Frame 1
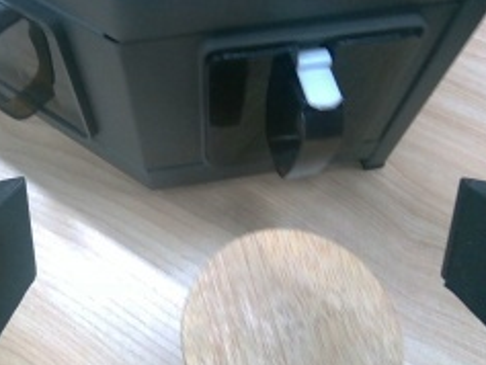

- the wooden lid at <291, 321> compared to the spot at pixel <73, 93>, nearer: the wooden lid at <291, 321>
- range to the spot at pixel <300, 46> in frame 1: 159 mm
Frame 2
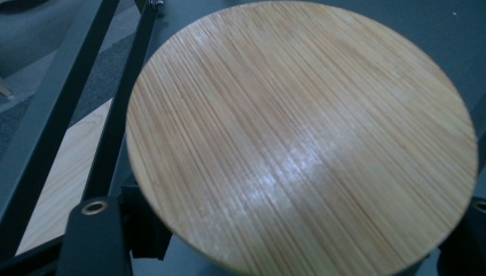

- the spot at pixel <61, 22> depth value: 1292 mm
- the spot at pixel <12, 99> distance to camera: 1034 mm
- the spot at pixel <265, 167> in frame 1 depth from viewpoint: 245 mm
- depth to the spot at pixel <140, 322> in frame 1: 214 mm
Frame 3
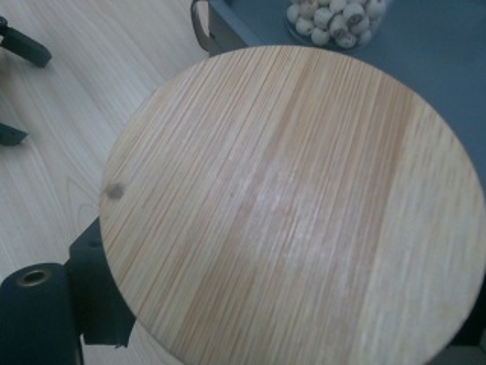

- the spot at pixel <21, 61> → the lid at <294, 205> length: 394 mm
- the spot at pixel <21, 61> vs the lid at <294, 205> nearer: the lid at <294, 205>
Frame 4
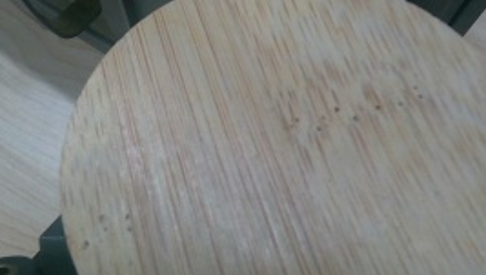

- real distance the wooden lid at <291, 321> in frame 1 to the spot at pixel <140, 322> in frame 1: 102 mm
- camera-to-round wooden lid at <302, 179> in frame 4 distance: 64 mm
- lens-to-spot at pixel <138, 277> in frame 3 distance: 63 mm
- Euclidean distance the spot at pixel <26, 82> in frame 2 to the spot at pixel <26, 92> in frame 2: 66 mm
